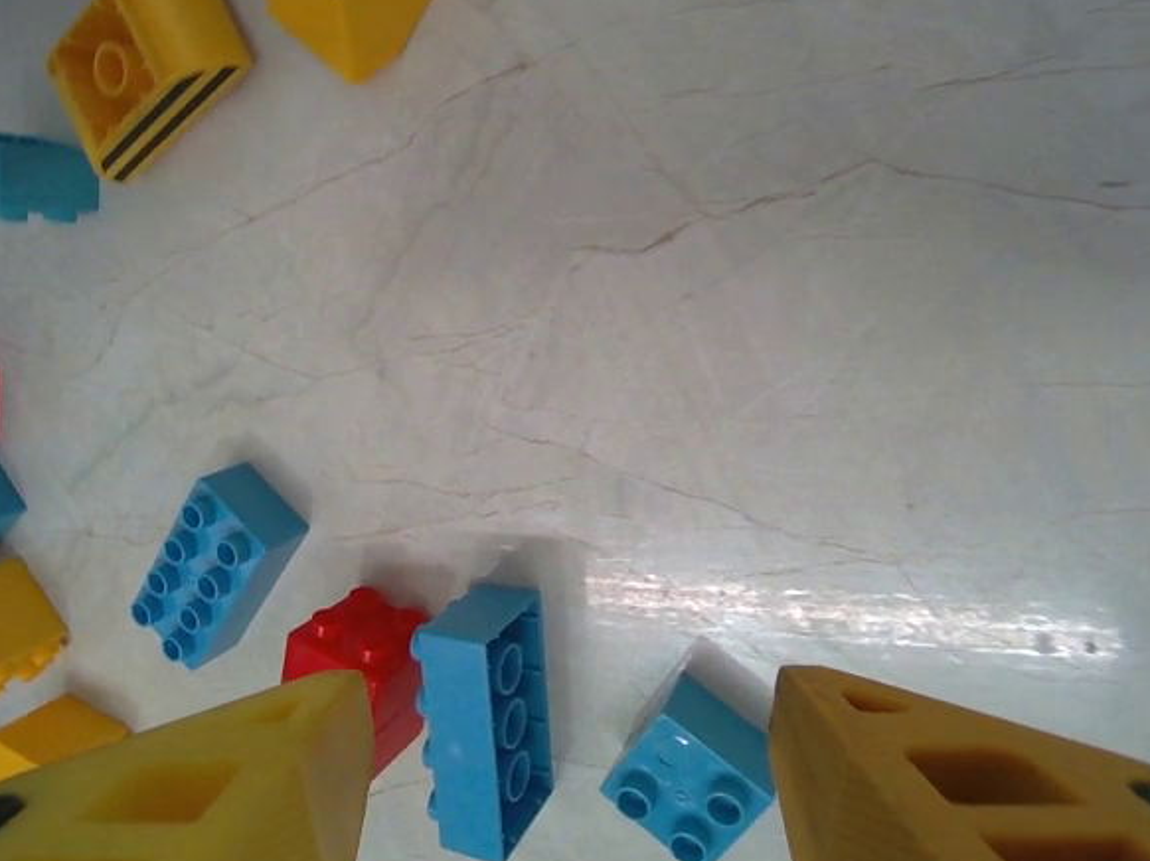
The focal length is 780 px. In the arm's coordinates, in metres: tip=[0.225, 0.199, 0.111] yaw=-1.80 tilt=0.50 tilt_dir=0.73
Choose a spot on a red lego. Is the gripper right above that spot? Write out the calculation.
Red lego: pixel (354, 648)
Going straight down, the gripper lands at: (739, 495)
Offset right in the image ≈ -0.097 m
Offset up in the image ≈ -0.047 m
Image right, in the arm's axes = (cos(yaw), sin(yaw)) = (cos(-1.80), sin(-1.80)) = (-0.227, -0.974)
Image up, in the arm's axes = (-sin(yaw), cos(yaw)) = (0.974, -0.227)
Move = offset right · image right + offset up · image up = -0.097 · (-0.227, -0.974) + (-0.047) · (0.974, -0.227) = (-0.024, 0.105) m
Target = tip + move = (0.225, 0.199) + (-0.024, 0.105) = (0.201, 0.304) m
Length of the move = √((-0.024)² + 0.105²) = 0.108 m
Lined up (within 0.02 m)? 0.108 ≥ 0.02, so no
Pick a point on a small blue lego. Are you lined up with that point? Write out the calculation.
Small blue lego: pixel (688, 773)
Going straight down, the gripper lands at: (739, 495)
Offset right in the image ≈ -0.006 m
Offset up in the image ≈ -0.064 m
Image right, in the arm's axes = (cos(yaw), sin(yaw)) = (cos(-1.80), sin(-1.80)) = (-0.227, -0.974)
Image up, in the arm's axes = (-sin(yaw), cos(yaw)) = (0.974, -0.227)
Move = offset right · image right + offset up · image up = -0.006 · (-0.227, -0.974) + (-0.064) · (0.974, -0.227) = (-0.061, 0.020) m
Target = tip + move = (0.225, 0.199) + (-0.061, 0.020) = (0.164, 0.219) m
Length of the move = √((-0.061)² + 0.020²) = 0.064 m
Lined up (within 0.02 m)? 0.064 ≥ 0.02, so no
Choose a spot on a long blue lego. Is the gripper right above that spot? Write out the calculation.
Long blue lego: pixel (491, 719)
Going straight down, the gripper lands at: (739, 495)
Offset right in the image ≈ -0.052 m
Offset up in the image ≈ -0.054 m
Image right, in the arm's axes = (cos(yaw), sin(yaw)) = (cos(-1.80), sin(-1.80)) = (-0.227, -0.974)
Image up, in the arm's axes = (-sin(yaw), cos(yaw)) = (0.974, -0.227)
Move = offset right · image right + offset up · image up = -0.052 · (-0.227, -0.974) + (-0.054) · (0.974, -0.227) = (-0.041, 0.063) m
Target = tip + move = (0.225, 0.199) + (-0.041, 0.063) = (0.184, 0.262) m
Length of the move = √((-0.041)² + 0.063²) = 0.075 m
Lined up (within 0.02 m)? 0.075 ≥ 0.02, so no
